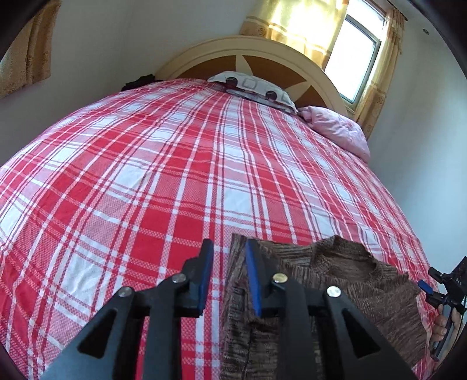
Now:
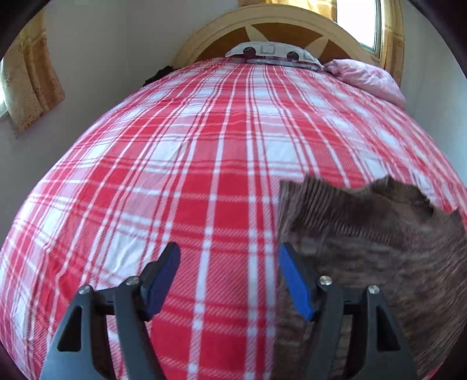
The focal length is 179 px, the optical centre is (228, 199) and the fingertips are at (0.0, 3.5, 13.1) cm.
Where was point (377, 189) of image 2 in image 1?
[322, 247]
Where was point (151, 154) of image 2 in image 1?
[115, 176]
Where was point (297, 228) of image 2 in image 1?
[242, 282]
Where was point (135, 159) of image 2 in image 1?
[99, 178]
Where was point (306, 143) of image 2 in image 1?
[263, 195]
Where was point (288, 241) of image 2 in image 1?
[233, 289]
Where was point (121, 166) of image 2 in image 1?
[85, 181]
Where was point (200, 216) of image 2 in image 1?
[156, 254]
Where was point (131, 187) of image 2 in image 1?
[92, 208]
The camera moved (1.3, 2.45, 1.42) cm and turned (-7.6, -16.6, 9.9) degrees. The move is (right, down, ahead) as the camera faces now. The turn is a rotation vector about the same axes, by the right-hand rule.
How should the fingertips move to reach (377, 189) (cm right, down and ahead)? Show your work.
In image 1: (322, 247)
Lens distortion: too large to triangulate
Depth by eye: about 15.5 cm
Right of the camera: about 17.5 cm
Down from the camera: about -1.1 cm
From the fingertips = (right, down, depth) - fingertips = (17.5, -1.1, 15.5) - (0.0, 3.5, 13.1) = (17.5, -4.6, 2.4) cm
Between the fingers? no
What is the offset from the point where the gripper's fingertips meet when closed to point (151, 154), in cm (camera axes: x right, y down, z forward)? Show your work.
In image 1: (115, 176)
Lens distortion: too large to triangulate
Depth by eye: about 24.7 cm
Right of the camera: about -11.6 cm
Down from the camera: about -6.8 cm
From the fingertips = (right, down, depth) - fingertips = (-11.6, -6.8, 24.7) - (0.0, 3.5, 13.1) = (-11.6, -10.3, 11.6) cm
Between the fingers? no
